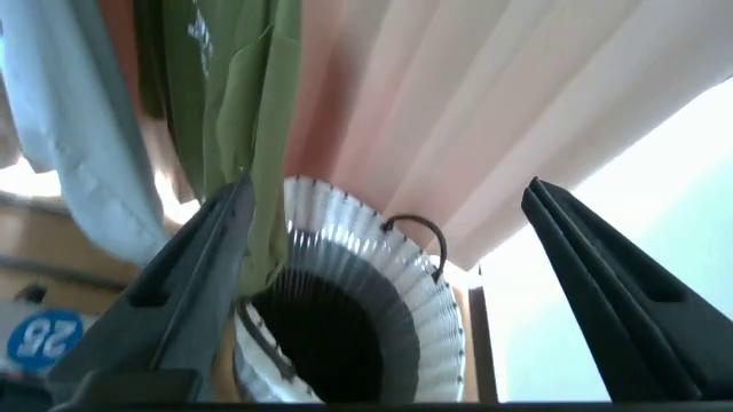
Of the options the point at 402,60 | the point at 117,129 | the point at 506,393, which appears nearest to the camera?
the point at 117,129

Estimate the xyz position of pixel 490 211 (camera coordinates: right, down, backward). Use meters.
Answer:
(0.344, 0.013, -1.028)

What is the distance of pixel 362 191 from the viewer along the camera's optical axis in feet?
3.33

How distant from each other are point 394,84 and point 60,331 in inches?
27.17

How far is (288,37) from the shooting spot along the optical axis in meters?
0.25

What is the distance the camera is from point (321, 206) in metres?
0.80

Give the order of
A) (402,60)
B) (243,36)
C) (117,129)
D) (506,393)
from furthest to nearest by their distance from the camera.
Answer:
1. (506,393)
2. (402,60)
3. (117,129)
4. (243,36)

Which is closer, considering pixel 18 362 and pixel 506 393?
pixel 18 362

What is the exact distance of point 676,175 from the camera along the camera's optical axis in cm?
73.7

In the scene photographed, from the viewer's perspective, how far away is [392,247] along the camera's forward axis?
764 millimetres

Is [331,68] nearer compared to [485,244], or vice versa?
[331,68]

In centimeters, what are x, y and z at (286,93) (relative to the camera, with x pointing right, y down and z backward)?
(-5.9, -8.4, -27.8)

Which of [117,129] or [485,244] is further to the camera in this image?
[485,244]

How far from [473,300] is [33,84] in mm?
1158

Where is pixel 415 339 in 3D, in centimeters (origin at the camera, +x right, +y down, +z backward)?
(10.1, 27.0, -75.7)

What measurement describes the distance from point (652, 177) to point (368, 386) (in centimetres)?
77.0

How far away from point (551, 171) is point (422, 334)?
490mm

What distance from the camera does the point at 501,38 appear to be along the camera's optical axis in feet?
2.13

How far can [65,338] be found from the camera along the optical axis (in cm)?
53.2

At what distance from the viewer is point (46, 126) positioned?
1.186ft

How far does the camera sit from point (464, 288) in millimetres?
1238

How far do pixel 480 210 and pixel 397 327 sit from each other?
41.0cm

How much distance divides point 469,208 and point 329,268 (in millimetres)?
414
